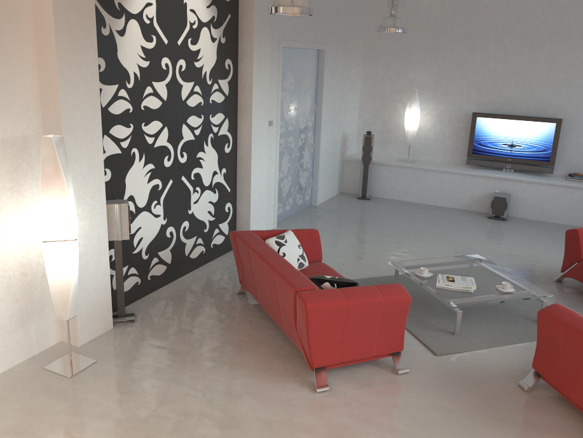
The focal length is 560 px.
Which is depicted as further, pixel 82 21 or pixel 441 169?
pixel 441 169

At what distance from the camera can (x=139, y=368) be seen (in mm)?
4369

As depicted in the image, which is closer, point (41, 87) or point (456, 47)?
point (41, 87)

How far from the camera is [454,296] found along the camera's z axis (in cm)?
522

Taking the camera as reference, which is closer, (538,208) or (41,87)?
(41,87)

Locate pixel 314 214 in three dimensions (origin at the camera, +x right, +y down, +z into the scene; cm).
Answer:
(36, -6, 879)

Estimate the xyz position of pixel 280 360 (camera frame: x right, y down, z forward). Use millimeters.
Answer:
(-88, 1145, 4561)

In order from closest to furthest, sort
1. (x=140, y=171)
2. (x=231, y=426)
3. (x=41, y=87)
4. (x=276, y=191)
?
(x=231, y=426) → (x=41, y=87) → (x=140, y=171) → (x=276, y=191)

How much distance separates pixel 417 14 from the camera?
9625 millimetres

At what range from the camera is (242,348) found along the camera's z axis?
4726mm

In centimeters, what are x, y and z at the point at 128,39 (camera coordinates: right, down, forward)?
(-142, -156, 488)

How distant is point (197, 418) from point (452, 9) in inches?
317

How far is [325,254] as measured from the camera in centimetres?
703

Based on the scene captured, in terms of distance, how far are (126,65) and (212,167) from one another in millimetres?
1740

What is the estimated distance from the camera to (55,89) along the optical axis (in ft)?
13.4

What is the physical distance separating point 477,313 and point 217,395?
2809mm

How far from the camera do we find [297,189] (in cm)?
877

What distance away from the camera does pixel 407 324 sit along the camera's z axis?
5255 mm

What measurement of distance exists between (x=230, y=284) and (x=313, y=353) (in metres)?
2.05

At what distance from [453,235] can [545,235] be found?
1396mm

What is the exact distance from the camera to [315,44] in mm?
8263

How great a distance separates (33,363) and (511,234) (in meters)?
6.50

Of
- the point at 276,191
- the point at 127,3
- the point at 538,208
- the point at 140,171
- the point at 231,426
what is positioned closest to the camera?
the point at 231,426
